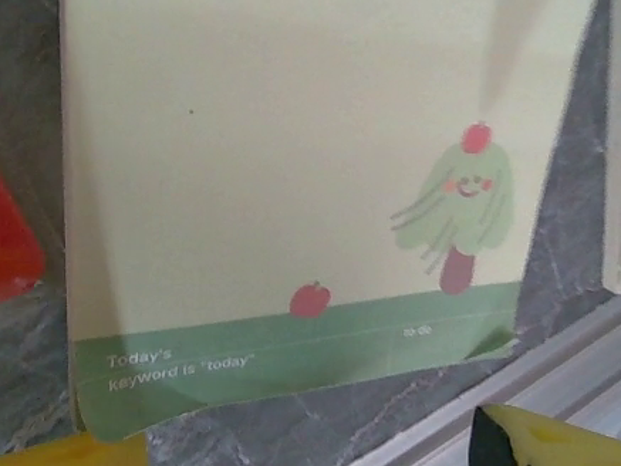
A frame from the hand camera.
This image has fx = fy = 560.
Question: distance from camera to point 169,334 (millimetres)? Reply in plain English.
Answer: The depth of point 169,334 is 86 millimetres.

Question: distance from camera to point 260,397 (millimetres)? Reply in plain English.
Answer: The depth of point 260,397 is 99 millimetres.

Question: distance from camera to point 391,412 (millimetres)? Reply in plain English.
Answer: The depth of point 391,412 is 145 millimetres.

